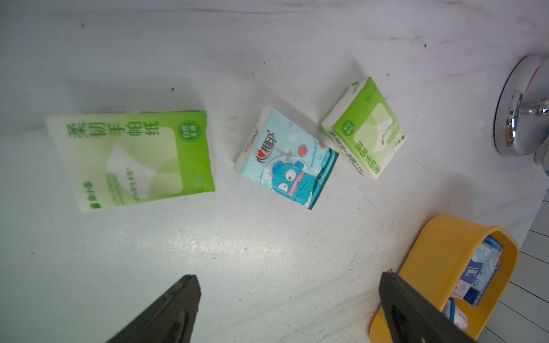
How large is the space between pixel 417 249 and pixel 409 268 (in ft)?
0.094

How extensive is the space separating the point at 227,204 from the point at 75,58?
0.126 metres

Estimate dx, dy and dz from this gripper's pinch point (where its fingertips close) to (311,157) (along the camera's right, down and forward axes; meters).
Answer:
(0.024, -0.060, 0.057)

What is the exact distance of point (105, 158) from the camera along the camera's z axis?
0.104 metres

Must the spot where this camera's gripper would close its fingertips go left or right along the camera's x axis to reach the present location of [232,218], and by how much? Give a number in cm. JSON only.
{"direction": "left", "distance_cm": 4.3}

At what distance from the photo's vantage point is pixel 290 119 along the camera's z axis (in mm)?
168

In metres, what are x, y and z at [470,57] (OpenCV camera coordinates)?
(0.235, -0.132, 0.238)

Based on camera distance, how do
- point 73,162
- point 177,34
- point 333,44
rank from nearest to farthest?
point 73,162 → point 177,34 → point 333,44

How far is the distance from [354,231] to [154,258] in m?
0.208

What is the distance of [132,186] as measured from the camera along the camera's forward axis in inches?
4.39

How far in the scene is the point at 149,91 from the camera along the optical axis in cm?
12.6

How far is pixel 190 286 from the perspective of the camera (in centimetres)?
8.8

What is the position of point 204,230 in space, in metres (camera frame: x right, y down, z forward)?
(-0.065, 0.047, 0.163)

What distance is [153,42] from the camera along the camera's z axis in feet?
0.397

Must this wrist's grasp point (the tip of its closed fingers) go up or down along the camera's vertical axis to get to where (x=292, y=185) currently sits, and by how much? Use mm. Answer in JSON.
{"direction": "up", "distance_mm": 40}

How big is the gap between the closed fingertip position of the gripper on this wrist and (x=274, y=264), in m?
0.113

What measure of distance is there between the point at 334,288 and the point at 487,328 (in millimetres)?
612

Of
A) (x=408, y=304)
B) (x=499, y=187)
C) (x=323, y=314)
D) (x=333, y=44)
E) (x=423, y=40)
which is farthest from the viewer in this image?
(x=499, y=187)

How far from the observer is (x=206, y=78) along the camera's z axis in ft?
0.448

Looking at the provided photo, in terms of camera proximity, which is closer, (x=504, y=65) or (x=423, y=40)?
(x=423, y=40)

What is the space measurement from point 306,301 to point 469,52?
13.70 inches

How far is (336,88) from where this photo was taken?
17.8 centimetres

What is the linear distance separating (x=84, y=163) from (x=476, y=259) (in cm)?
38.7

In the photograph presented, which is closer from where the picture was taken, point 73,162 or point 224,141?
point 73,162

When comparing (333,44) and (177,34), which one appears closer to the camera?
(177,34)

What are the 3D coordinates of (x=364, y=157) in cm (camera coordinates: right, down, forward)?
(7.5, -1.2, 17.3)

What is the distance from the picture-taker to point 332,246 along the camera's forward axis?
0.227 meters
